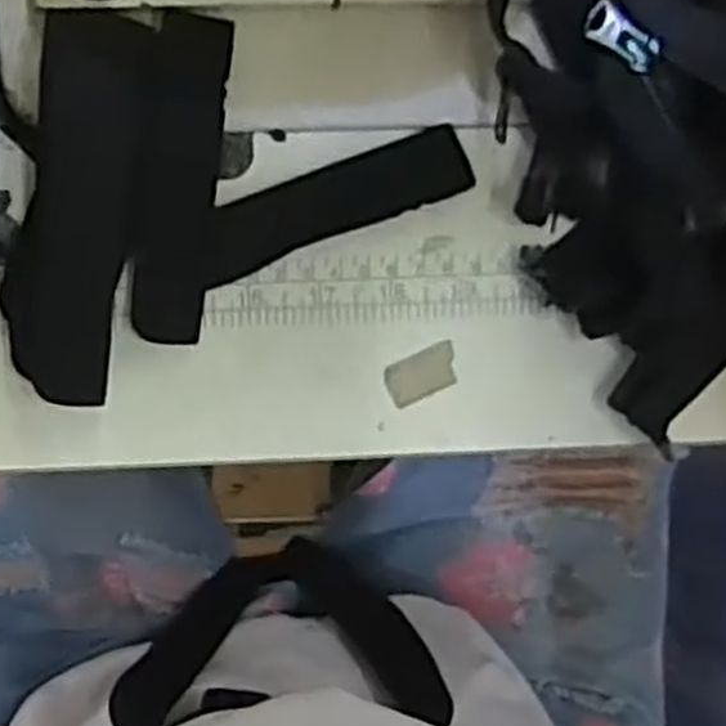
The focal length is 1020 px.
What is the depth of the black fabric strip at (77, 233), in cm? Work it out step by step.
Edges: (107, 12), (42, 401)
Physical size ≈ 13.4 cm
Apparent size = √((107 − 42)² + (401 − 12)²) = 394 px
Distance = focal length × physical size / apparent size = 1020 × 13.4 / 394 = 34.7 cm
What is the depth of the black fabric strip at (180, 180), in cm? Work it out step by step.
Edges: (195, 15), (160, 344)
Physical size ≈ 11.4 cm
Apparent size = √((195 − 160)² + (344 − 15)²) = 331 px
Distance = focal length × physical size / apparent size = 1020 × 11.4 / 331 = 35.1 cm
